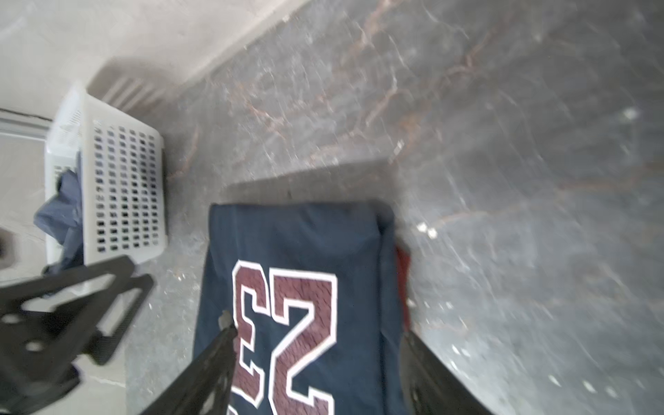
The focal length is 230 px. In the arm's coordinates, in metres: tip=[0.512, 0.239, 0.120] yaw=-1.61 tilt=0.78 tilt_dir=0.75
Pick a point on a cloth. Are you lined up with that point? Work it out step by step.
Cloth: pixel (301, 271)
Going straight down, the gripper lands at: (386, 287)
Gap right in the image ≈ -0.070 m
Gap up in the image ≈ 0.004 m
Image right, in the arm's axes = (cos(yaw), sin(yaw)) = (cos(-1.61), sin(-1.61)) = (-0.039, -0.999)
Image up, in the arm's axes = (-sin(yaw), cos(yaw)) = (0.999, -0.039)
Move = gap right · image right + gap up · image up = -0.070 · (-0.039, -0.999) + 0.004 · (0.999, -0.039) = (0.007, 0.070) m
New position = tip + move = (0.512, 0.239) + (0.007, 0.070) = (0.519, 0.309) m
Distance to move = √(0.007² + 0.070²) = 0.070 m
Lined up (within 0.02 m)? 0.070 ≥ 0.02, so no
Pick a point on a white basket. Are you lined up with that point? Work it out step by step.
White basket: pixel (121, 146)
Going straight down, the gripper lands at: (386, 287)
Gap right in the image ≈ -0.358 m
Gap up in the image ≈ 0.144 m
Image right, in the arm's axes = (cos(yaw), sin(yaw)) = (cos(-1.61), sin(-1.61)) = (-0.039, -0.999)
Image up, in the arm's axes = (-sin(yaw), cos(yaw)) = (0.999, -0.039)
Move = gap right · image right + gap up · image up = -0.358 · (-0.039, -0.999) + 0.144 · (0.999, -0.039) = (0.158, 0.352) m
New position = tip + move = (0.512, 0.239) + (0.158, 0.352) = (0.670, 0.591) m
Distance to move = √(0.158² + 0.352²) = 0.386 m
Lined up (within 0.02 m)? 0.386 ≥ 0.02, so no
